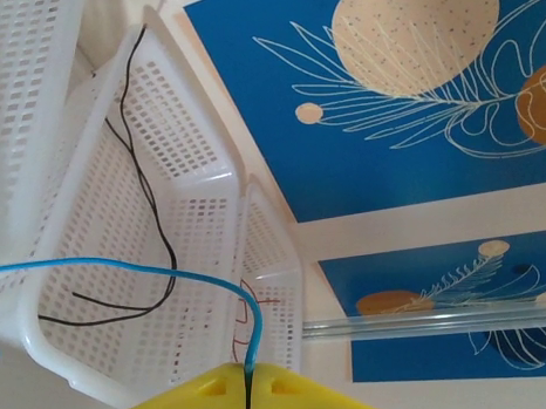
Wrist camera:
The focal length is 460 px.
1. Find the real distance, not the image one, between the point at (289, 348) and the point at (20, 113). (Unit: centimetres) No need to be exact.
57 centimetres
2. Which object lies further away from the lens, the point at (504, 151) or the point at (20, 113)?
the point at (504, 151)
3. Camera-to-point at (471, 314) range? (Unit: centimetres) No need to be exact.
100 centimetres
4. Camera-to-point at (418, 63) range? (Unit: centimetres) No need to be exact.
55 centimetres
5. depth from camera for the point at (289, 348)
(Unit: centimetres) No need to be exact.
75 centimetres
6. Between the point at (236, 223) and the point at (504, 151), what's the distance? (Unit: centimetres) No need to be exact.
38 centimetres
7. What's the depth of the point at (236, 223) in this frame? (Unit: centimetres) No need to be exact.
59 centimetres
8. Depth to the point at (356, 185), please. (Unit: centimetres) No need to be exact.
72 centimetres
